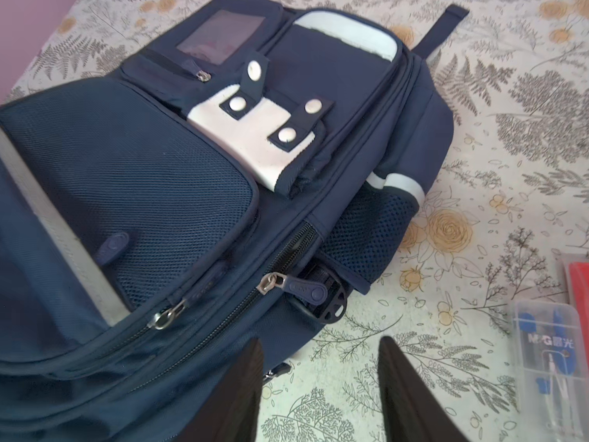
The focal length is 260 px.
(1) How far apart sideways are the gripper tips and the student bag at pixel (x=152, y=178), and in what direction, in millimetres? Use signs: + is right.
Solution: -117
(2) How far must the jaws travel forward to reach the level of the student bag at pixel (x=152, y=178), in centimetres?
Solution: 11.5
